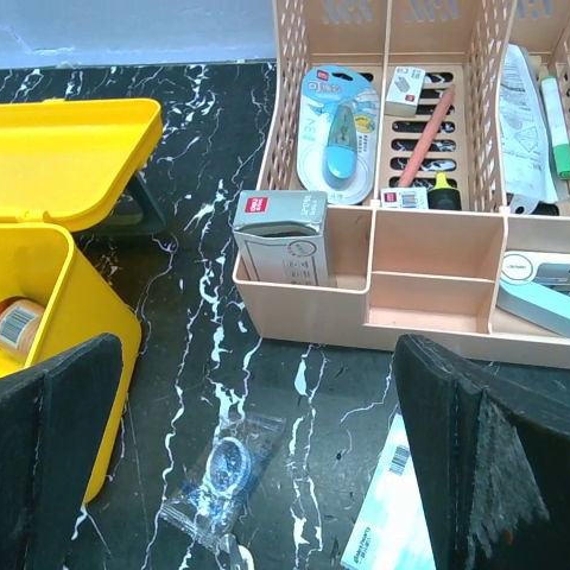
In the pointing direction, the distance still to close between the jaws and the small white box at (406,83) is 14.0 in.
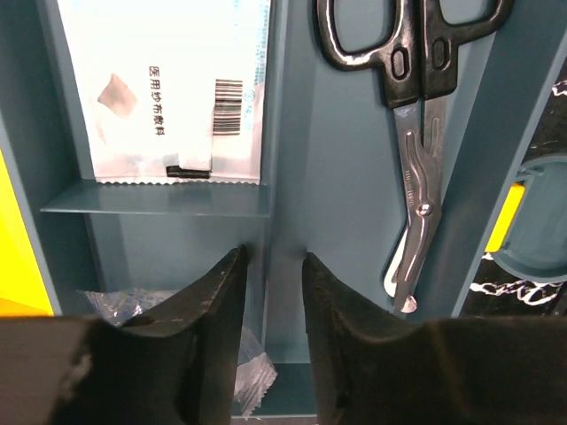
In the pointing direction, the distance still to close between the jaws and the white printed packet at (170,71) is 0.9 in.
